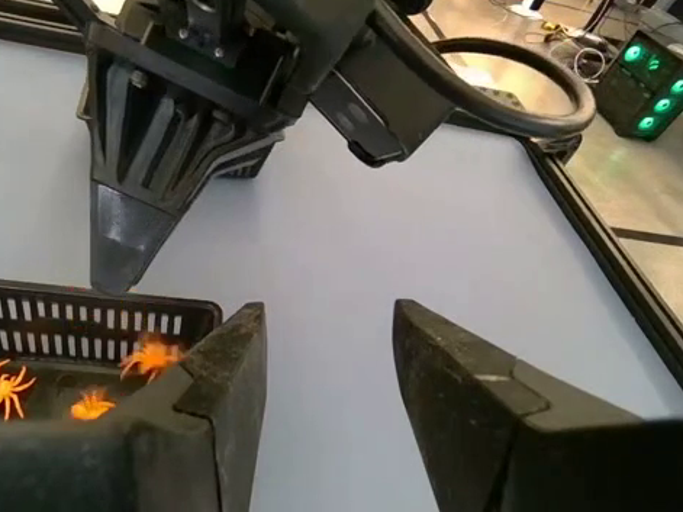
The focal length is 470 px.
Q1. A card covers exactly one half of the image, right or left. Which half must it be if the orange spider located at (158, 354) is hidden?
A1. Left

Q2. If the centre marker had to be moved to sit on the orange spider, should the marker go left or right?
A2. Left

